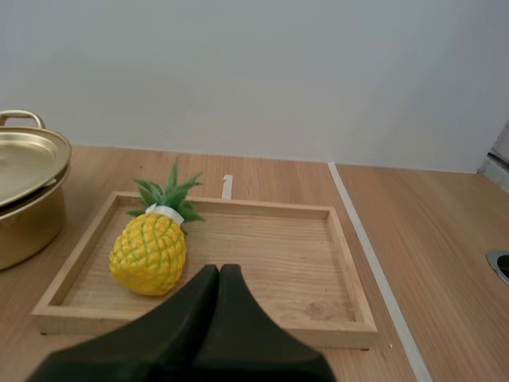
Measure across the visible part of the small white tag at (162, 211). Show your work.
Actual size ≈ 3.3 cm
Edge pixels: (149, 207), (183, 219)
Size in pixels = √((183 - 149)² + (219 - 207)²) = 36 px
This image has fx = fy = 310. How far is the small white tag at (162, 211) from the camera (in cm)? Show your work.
Depth = focal length × actual size / size in pixels = 310 × 3.3 / 36 = 28.4 cm
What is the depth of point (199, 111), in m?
0.454
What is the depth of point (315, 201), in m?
0.413
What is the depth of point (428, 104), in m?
0.453
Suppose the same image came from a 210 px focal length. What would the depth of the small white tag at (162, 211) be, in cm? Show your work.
Depth = focal length × actual size / size in pixels = 210 × 3.3 / 36 = 19.2 cm
